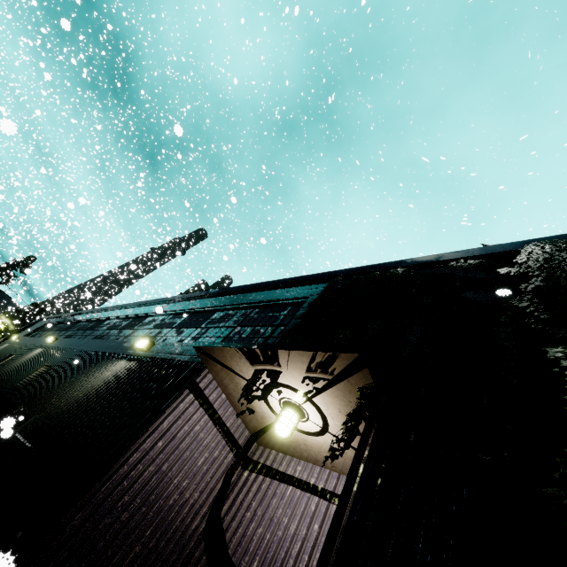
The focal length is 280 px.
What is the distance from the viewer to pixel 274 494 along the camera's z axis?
15.0ft

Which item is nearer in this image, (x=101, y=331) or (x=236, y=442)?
(x=236, y=442)

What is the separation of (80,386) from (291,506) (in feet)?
17.9

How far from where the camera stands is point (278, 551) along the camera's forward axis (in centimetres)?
385

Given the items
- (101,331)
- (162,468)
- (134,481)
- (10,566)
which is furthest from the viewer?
(101,331)

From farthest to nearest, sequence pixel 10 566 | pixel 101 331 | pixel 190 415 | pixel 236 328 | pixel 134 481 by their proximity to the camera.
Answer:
pixel 101 331 → pixel 236 328 → pixel 190 415 → pixel 134 481 → pixel 10 566

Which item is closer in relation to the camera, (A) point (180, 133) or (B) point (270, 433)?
(A) point (180, 133)

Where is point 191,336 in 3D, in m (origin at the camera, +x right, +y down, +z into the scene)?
(-2.22, 1.28, 6.88)

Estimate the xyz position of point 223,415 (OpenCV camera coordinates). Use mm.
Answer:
(-1065, 2344, 5051)

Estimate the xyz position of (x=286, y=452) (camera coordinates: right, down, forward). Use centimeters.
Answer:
(6, 300, 504)

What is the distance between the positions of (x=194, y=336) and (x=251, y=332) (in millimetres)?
1855

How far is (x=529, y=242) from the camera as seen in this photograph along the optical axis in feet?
13.0

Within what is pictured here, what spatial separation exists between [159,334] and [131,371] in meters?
1.95

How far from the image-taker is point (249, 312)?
6.70 m

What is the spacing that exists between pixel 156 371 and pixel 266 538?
3.35m

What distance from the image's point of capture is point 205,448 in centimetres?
470

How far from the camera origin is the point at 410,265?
4887 mm

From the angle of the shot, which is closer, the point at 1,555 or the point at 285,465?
the point at 1,555

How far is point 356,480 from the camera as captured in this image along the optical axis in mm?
2299

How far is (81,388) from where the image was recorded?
6.45 m

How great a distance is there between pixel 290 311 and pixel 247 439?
8.46ft

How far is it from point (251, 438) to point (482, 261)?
501 cm

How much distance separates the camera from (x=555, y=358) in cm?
218
